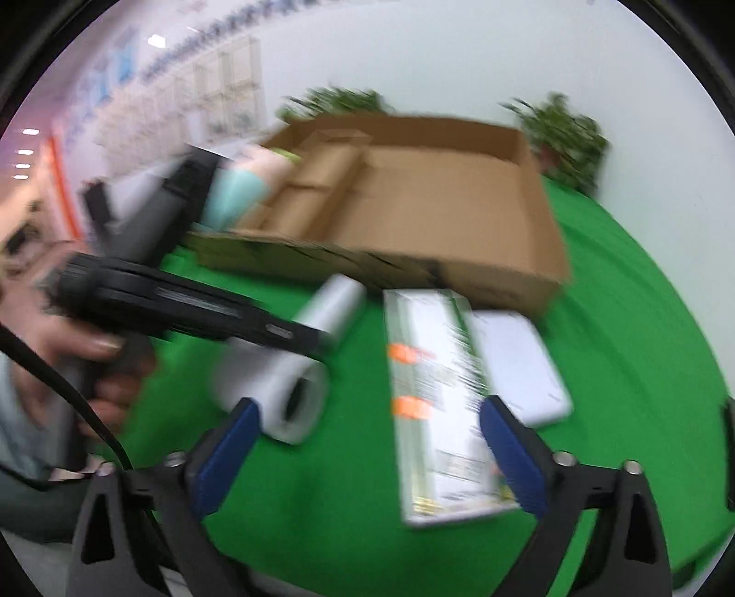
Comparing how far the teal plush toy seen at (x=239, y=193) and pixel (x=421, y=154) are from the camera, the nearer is the teal plush toy seen at (x=239, y=193).
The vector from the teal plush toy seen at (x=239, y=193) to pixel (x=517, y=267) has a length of 33.8 centimetres.
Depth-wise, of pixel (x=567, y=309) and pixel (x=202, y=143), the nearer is pixel (x=567, y=309).
